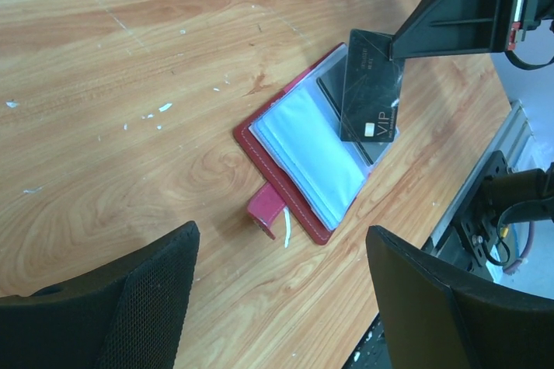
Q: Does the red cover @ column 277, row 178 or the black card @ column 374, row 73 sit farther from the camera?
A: the black card
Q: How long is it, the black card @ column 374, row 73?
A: around 8.4 cm
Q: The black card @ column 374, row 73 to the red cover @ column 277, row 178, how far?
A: around 12.0 cm
